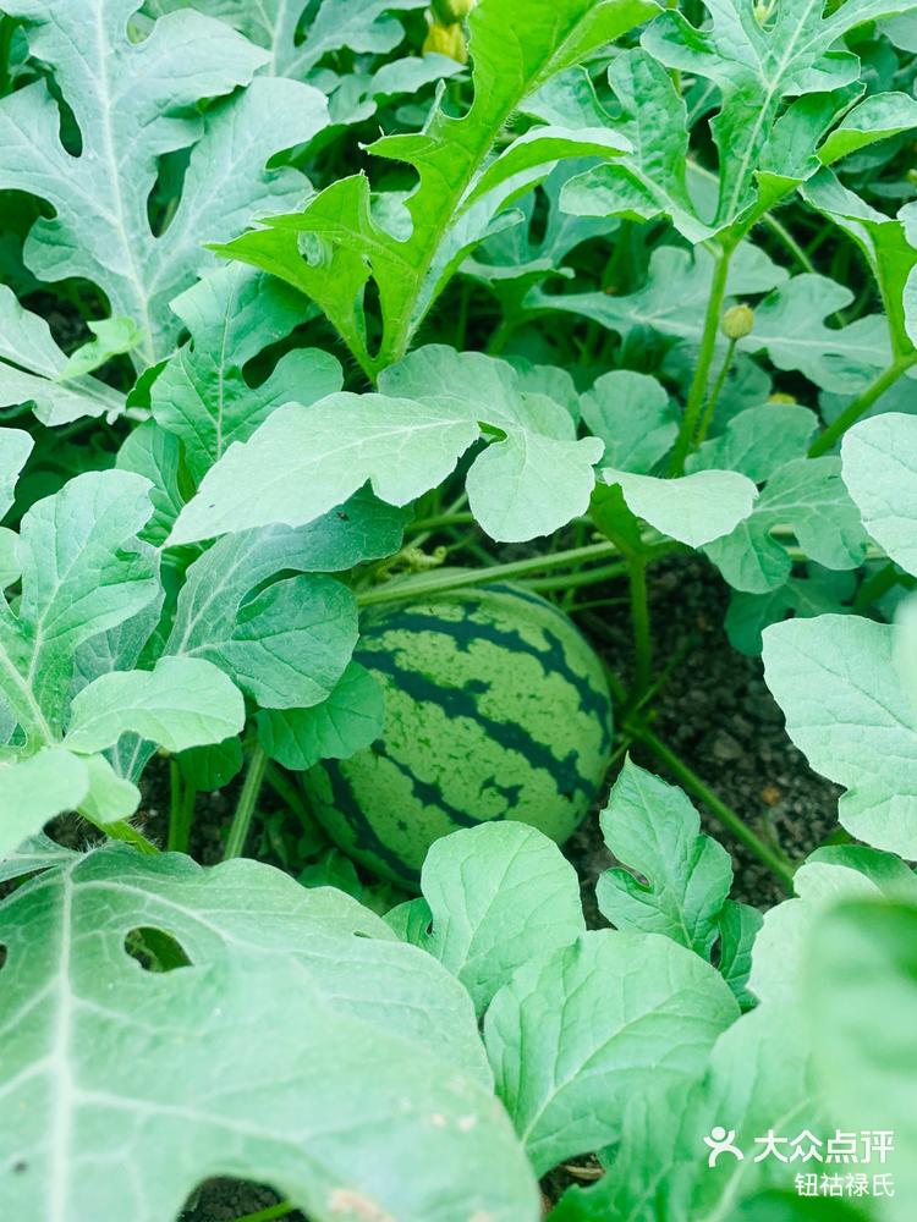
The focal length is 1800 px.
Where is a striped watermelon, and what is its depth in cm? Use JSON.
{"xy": [468, 727], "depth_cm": 98.7}
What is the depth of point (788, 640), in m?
0.827
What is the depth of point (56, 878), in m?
0.839
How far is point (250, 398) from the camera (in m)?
0.913
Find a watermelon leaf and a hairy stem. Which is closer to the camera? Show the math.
Watermelon leaf: pixel (599, 1033), depth ≈ 77.6 cm
Hairy stem: pixel (703, 362), depth ≈ 100.7 cm
Compare the depths: 77.6 < 100.7
Closer: watermelon leaf
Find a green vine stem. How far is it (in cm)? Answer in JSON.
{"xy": [484, 574], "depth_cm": 102.4}
